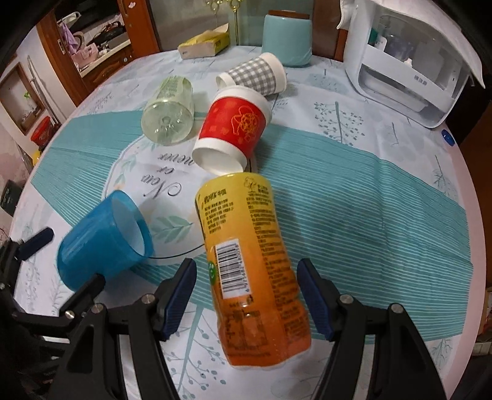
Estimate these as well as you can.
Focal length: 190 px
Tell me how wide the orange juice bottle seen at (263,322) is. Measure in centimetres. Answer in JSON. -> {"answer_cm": 5.1}
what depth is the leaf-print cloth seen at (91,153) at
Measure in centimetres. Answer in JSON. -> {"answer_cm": 23.2}
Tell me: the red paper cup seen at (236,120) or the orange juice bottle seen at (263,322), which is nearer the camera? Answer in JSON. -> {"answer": "orange juice bottle"}
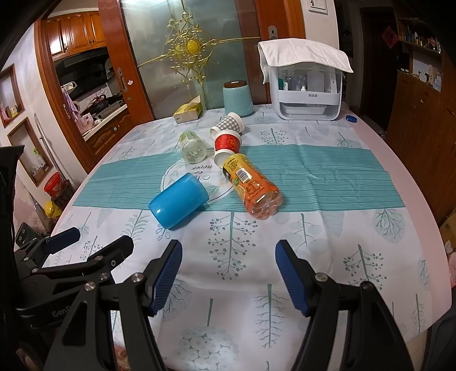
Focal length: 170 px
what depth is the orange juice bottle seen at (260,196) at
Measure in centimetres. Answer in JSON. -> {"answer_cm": 26.0}
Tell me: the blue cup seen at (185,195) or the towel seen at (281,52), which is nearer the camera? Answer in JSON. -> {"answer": "blue cup"}
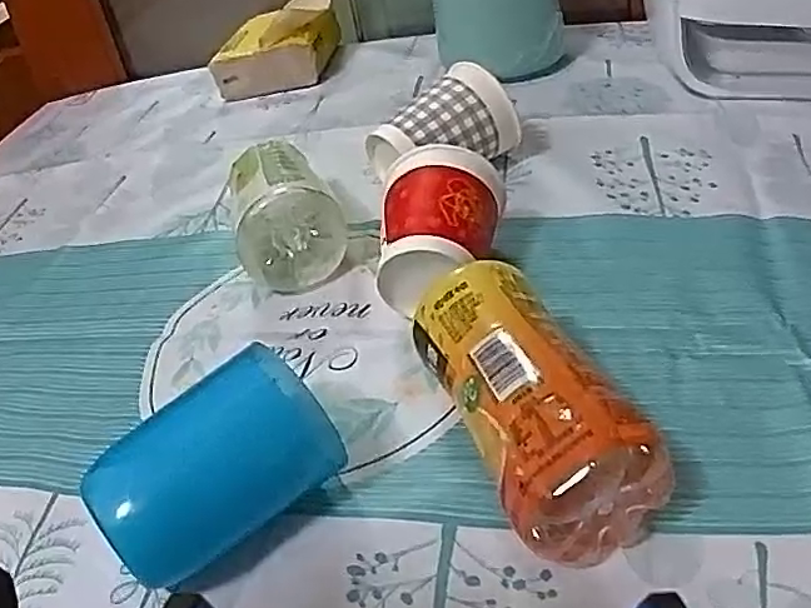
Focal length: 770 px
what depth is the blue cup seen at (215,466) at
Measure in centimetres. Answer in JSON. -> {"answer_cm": 29.1}
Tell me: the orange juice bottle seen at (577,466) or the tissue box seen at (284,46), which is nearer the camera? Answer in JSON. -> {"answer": "orange juice bottle"}
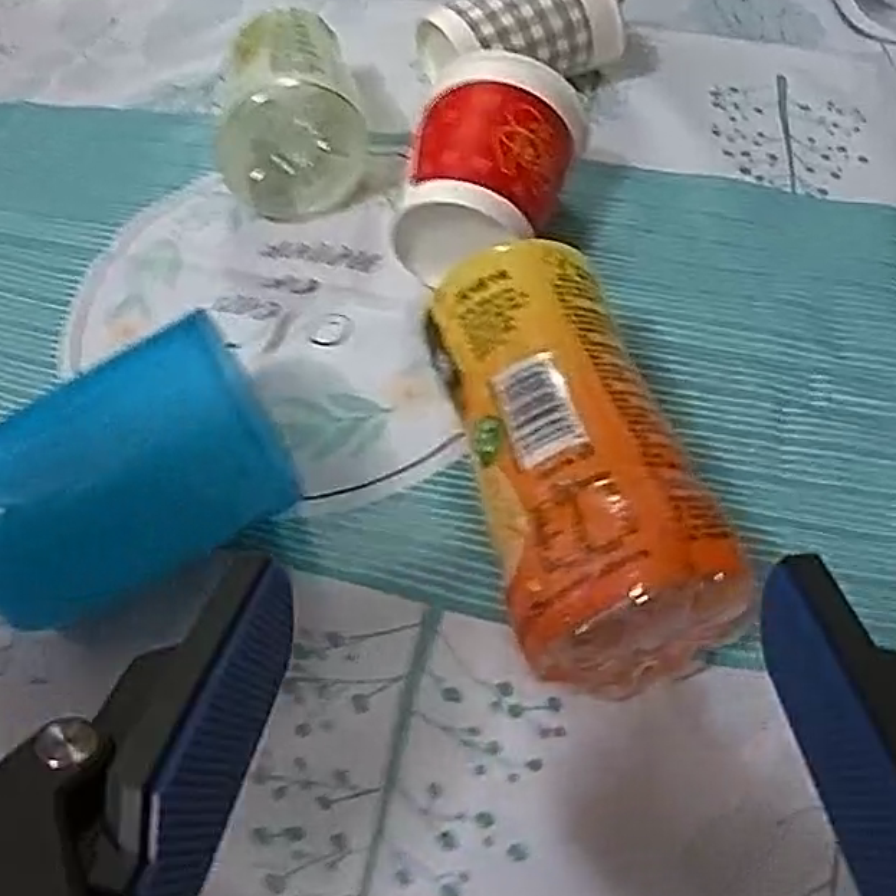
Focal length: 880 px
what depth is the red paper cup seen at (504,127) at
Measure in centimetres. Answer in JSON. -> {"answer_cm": 31.8}
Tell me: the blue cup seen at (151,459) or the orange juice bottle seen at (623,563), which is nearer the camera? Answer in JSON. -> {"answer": "orange juice bottle"}
